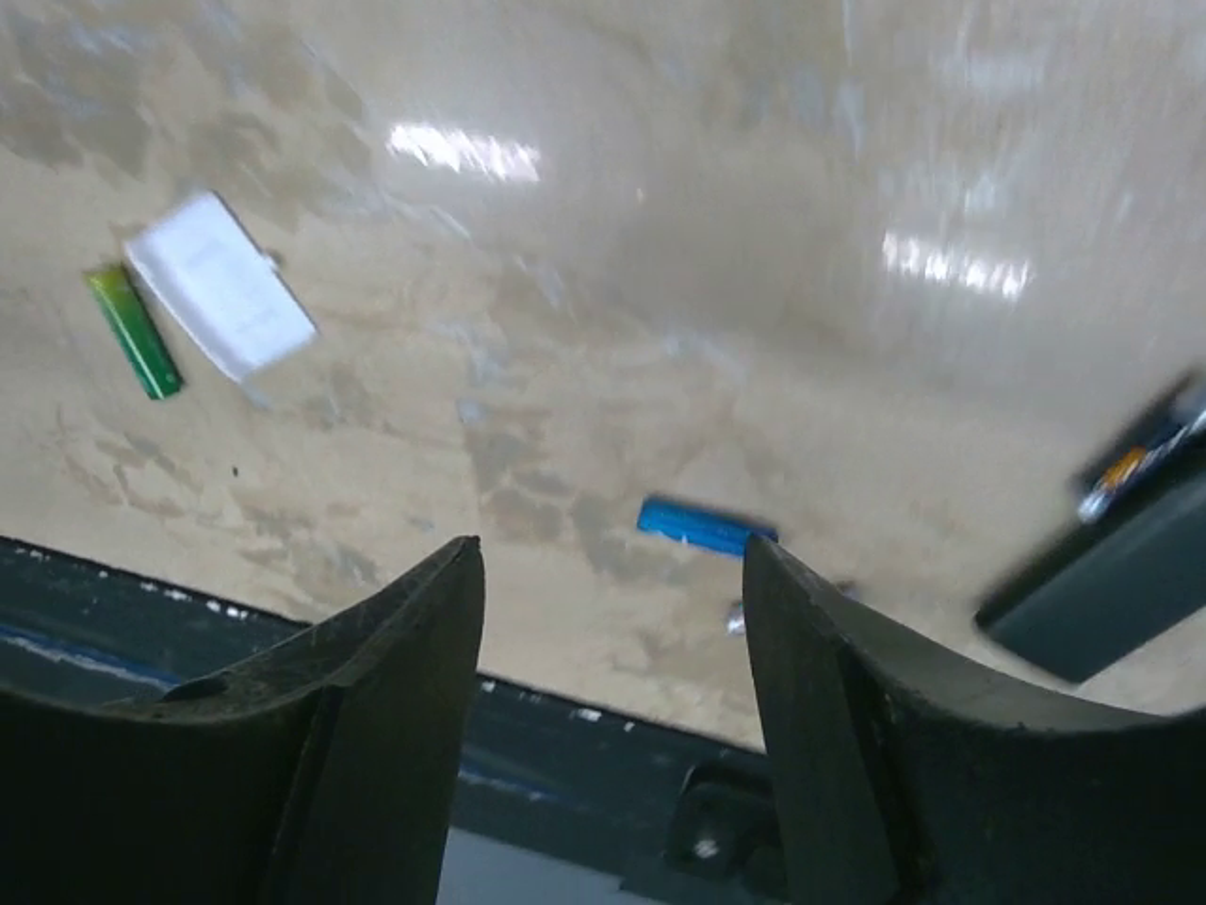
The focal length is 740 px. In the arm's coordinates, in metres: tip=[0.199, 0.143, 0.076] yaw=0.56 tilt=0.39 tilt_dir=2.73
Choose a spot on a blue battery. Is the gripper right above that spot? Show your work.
Blue battery: at (722, 532)
Where the gripper would land: (672, 393)
Offset right in the picture ~ 0.017 m
Offset up in the picture ~ -0.046 m
Picture right, in the arm's axes = (cos(yaw), sin(yaw)) = (cos(0.56), sin(0.56)) = (0.847, 0.531)
Picture up, in the arm's axes = (-sin(yaw), cos(yaw)) = (-0.531, 0.847)
Move = offset right * picture right + offset up * picture up = 0.017 * (0.847, 0.531) + (-0.046) * (-0.531, 0.847) = (0.039, -0.030) m
Goal = tip + move = (0.199, 0.143) + (0.039, -0.030) = (0.238, 0.113) m
Distance to move = sqrt(0.039**2 + (-0.030)**2) = 0.049 m
Lined up (within 0.02 m)? 0.049 >= 0.02, so no
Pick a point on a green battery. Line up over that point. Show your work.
Green battery: at (127, 315)
Where the gripper would land: (672, 393)
Offset right in the picture ~ -0.169 m
Offset up in the picture ~ 0.014 m
Picture right, in the arm's axes = (cos(yaw), sin(yaw)) = (cos(0.56), sin(0.56)) = (0.847, 0.531)
Picture up, in the arm's axes = (-sin(yaw), cos(yaw)) = (-0.531, 0.847)
Move = offset right * picture right + offset up * picture up = -0.169 * (0.847, 0.531) + 0.014 * (-0.531, 0.847) = (-0.151, -0.078) m
Goal = tip + move = (0.199, 0.143) + (-0.151, -0.078) = (0.048, 0.065) m
Distance to move = sqrt((-0.151)**2 + (-0.078)**2) = 0.170 m
Lined up to begin with (within 0.02 m)? 0.170 >= 0.02, so no
